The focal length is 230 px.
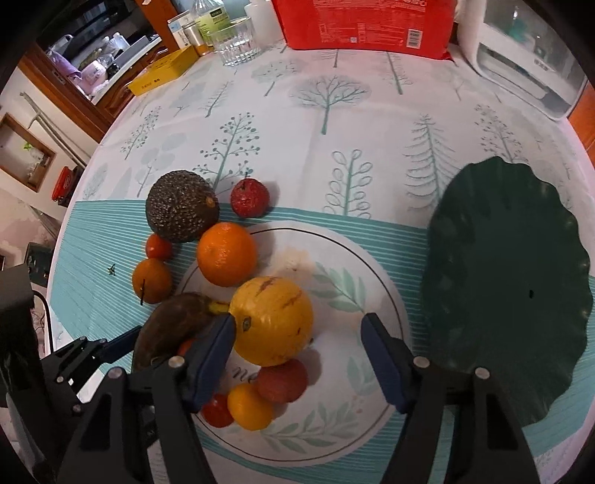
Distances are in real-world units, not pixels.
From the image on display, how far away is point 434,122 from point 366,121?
0.261 feet

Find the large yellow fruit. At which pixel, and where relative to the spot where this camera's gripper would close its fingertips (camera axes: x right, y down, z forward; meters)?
[271,319], offset (-0.015, -0.004, -0.017)

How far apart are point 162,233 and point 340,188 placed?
15.0 centimetres

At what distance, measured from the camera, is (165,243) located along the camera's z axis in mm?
181

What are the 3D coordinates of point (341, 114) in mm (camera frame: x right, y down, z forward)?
(46, -151, 206)

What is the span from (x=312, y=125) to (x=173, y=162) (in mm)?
173

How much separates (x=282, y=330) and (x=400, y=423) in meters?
0.121

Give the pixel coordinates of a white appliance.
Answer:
(527,56)

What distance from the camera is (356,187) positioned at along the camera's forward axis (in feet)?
0.588

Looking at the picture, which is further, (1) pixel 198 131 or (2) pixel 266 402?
(1) pixel 198 131

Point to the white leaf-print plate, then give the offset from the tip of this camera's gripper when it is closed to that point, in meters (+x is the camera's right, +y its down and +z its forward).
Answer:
(334,439), offset (0.026, 0.101, -0.001)

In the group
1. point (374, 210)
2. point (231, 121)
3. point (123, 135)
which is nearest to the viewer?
point (374, 210)

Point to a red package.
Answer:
(364,22)

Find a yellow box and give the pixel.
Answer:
(163, 70)

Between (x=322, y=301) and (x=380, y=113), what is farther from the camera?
(x=380, y=113)

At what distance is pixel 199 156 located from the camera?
0.743ft

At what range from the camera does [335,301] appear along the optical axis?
0.519 feet

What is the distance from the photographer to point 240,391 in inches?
5.11

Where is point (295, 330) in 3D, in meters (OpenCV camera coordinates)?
(-0.001, 0.039, 0.116)

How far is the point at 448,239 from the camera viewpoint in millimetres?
134

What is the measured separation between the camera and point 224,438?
0.461ft

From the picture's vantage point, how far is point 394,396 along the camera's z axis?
2.66 inches

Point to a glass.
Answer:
(234, 40)
